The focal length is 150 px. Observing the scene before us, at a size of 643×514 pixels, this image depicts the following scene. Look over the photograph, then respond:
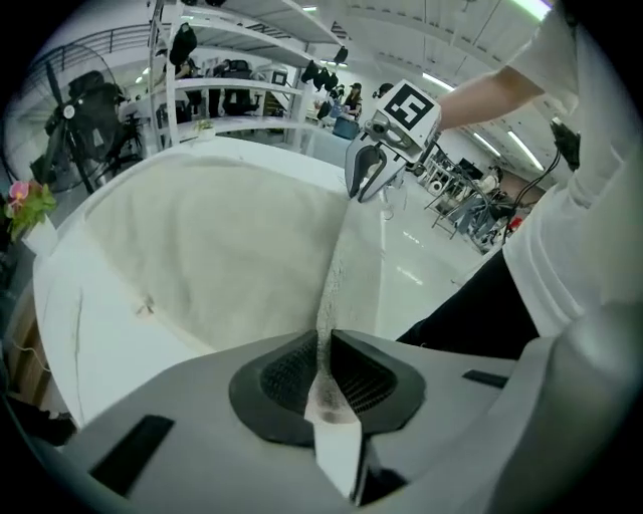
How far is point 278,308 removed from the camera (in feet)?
0.463

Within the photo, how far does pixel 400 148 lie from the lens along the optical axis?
0.188 m

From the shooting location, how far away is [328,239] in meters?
0.217

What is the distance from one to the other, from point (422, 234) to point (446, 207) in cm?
142.9

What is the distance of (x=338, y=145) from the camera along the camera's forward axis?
1.365 meters

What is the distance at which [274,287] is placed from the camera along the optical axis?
0.154 meters

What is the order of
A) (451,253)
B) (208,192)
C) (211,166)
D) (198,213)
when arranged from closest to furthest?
(198,213) → (208,192) → (211,166) → (451,253)

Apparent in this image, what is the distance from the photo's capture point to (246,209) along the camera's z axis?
216mm

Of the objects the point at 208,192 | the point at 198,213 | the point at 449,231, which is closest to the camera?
the point at 198,213

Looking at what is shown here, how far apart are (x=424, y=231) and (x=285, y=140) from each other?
273.6cm

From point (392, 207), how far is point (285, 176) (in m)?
2.235

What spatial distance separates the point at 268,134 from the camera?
6.716 feet

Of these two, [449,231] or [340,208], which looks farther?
[449,231]

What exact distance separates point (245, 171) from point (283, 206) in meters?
0.158

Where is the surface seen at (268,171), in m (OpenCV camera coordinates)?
(-0.123, -0.196, 0.309)

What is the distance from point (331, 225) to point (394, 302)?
111.4cm

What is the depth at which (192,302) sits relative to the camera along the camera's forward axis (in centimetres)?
11.8

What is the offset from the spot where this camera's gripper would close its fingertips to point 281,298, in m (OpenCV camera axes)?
(-0.049, -0.011, 0.039)

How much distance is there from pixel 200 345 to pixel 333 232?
212 millimetres

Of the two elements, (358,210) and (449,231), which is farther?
(449,231)

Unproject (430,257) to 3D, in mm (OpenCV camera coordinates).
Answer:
(1316, 10, 1626)

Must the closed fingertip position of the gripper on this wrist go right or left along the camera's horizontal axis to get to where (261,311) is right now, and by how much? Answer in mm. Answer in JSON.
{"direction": "left", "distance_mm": 66}

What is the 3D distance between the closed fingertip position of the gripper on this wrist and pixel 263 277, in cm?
9.1

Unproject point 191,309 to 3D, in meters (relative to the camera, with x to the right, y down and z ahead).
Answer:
(-0.126, 0.051, 0.114)

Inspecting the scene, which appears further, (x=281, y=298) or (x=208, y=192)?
(x=208, y=192)

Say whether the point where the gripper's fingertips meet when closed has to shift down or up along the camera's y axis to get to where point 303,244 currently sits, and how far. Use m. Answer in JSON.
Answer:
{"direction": "up", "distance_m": 0.070}

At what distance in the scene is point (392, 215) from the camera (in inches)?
77.50
